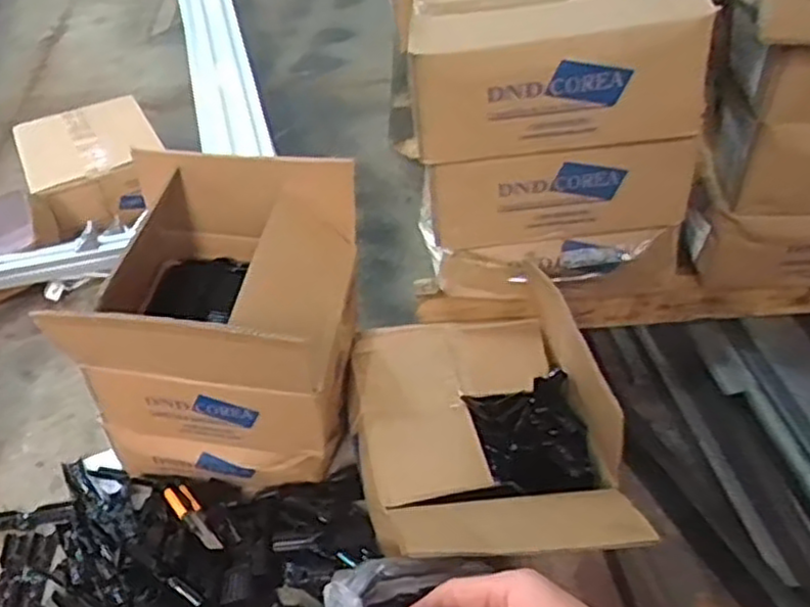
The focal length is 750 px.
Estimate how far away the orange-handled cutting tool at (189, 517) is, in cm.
100.5
